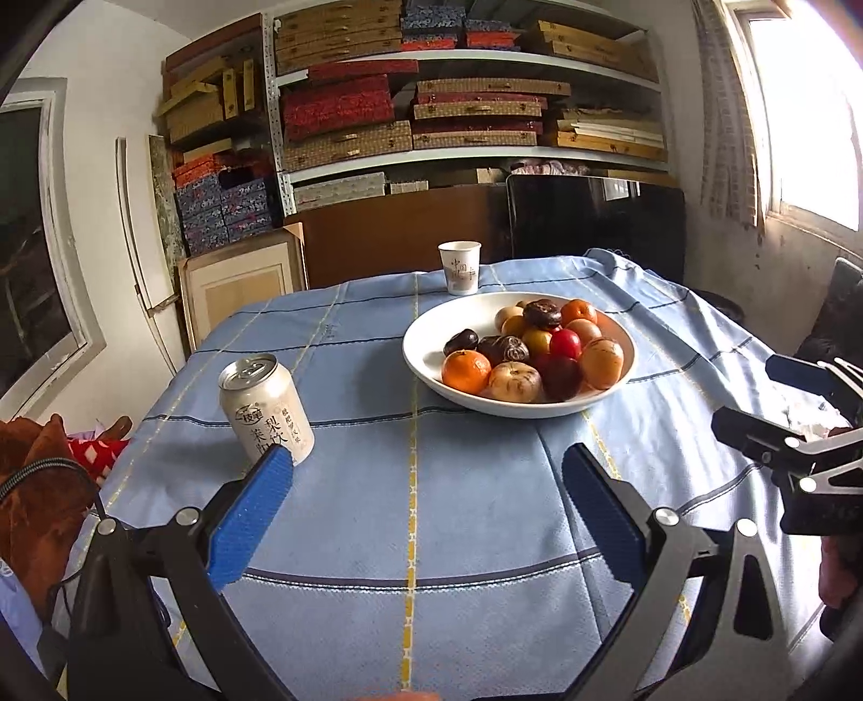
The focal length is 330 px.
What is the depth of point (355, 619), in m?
0.146
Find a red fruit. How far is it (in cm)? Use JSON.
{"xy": [566, 342], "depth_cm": 29.2}
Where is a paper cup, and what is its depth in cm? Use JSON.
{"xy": [459, 268], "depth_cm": 54.1}
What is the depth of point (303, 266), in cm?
126.3
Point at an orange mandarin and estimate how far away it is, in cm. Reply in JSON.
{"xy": [467, 369], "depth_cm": 29.2}
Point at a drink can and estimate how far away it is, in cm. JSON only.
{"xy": [265, 409], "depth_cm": 22.4}
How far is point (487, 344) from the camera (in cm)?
34.6
